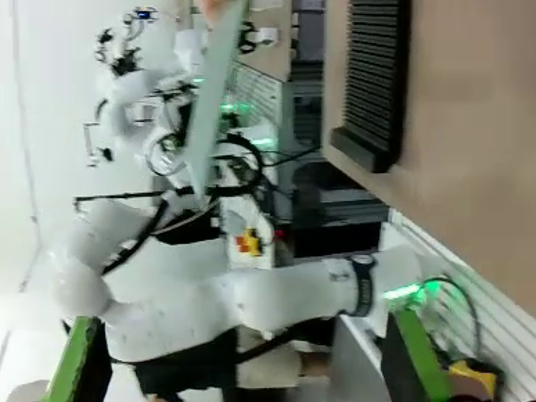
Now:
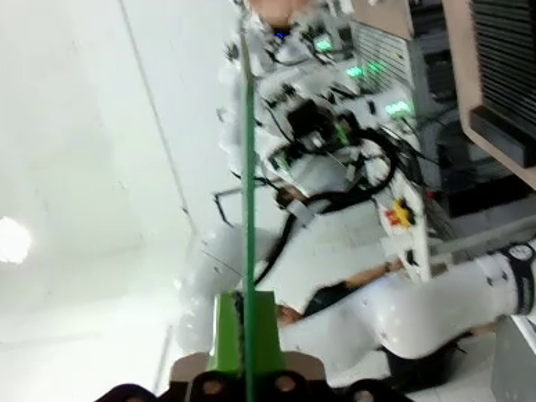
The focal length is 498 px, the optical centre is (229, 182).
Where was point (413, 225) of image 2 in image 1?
[260, 253]
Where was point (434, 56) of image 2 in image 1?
[303, 104]
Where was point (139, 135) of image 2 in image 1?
[4, 136]
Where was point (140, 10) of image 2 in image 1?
[32, 13]
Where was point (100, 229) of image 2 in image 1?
out of view
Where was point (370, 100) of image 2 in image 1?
[239, 131]
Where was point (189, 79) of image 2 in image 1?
[63, 90]
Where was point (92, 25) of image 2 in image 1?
out of view
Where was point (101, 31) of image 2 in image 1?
out of view
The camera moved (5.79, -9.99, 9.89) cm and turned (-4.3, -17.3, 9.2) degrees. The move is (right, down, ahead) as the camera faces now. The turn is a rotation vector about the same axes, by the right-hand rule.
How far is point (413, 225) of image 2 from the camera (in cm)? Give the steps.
Match in image 1: (260, 253)
Lens distortion: too large to triangulate
Depth by eye: about 197.5 cm
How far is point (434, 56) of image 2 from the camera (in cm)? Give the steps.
Match in image 1: (303, 104)
Lens distortion: too large to triangulate
Depth by eye: about 177.0 cm
